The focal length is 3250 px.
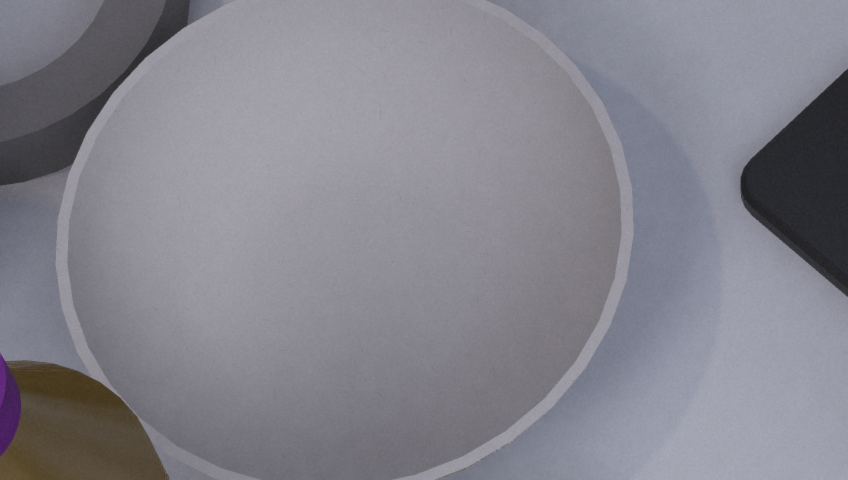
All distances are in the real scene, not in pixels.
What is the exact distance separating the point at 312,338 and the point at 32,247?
0.274 feet

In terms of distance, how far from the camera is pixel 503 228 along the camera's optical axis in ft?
2.800

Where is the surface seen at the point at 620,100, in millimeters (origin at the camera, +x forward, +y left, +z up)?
(872, -53, 37)

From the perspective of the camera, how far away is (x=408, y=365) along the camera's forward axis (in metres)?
0.841

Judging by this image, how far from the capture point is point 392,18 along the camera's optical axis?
33.68 inches

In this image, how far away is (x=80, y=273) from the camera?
82.8 centimetres

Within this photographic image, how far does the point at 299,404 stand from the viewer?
33.03 inches

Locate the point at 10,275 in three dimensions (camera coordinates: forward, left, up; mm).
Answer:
(869, 111, -9)

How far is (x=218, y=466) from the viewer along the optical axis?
79.6 cm

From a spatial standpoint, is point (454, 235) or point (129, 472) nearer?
point (129, 472)

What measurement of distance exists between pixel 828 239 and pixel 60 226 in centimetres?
19.7

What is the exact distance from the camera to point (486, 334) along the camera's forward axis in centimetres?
84.2

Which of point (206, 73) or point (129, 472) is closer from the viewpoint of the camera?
point (129, 472)

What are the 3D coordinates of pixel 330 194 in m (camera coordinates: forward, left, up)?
(0.865, 0.025, 0.012)

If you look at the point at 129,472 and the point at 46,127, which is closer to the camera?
the point at 129,472

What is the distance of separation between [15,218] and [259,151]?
0.069 meters

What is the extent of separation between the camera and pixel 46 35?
900 mm

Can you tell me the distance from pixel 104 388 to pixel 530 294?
0.181 meters

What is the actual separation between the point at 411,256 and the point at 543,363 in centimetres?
5.4

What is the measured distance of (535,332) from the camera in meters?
0.833
